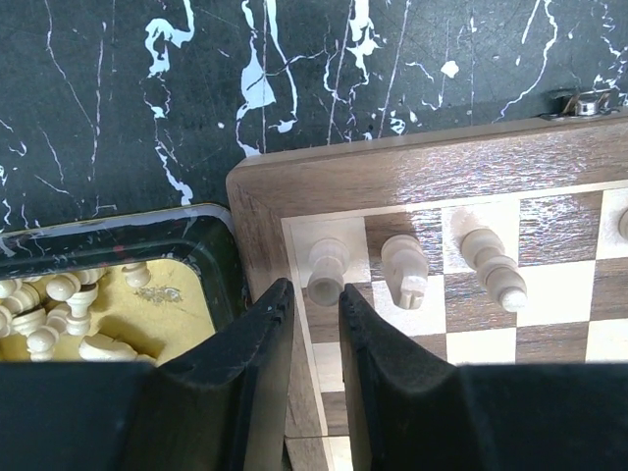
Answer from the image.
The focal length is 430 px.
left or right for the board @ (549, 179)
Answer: Right
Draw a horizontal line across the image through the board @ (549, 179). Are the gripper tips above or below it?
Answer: Below
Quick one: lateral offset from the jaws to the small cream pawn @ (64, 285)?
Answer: 113 millimetres to the left
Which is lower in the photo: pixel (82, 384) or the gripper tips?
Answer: Pixel (82, 384)
